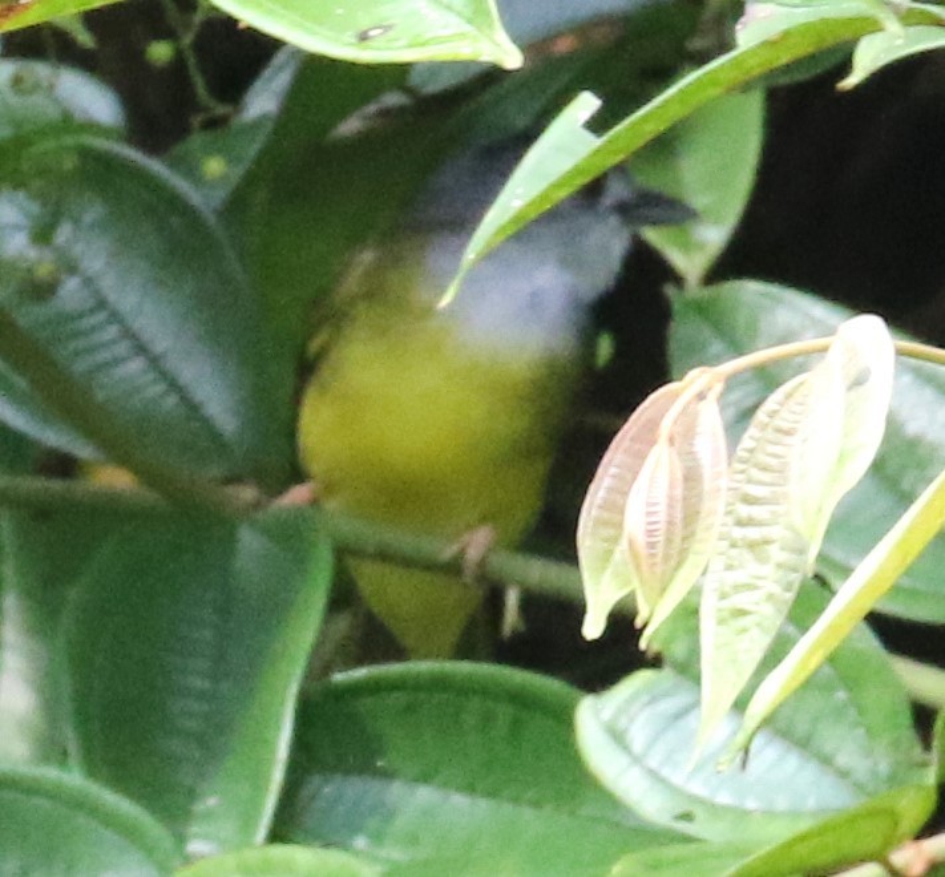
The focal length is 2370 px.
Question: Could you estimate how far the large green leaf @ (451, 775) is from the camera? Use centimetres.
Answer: Estimated at 32.8 cm.

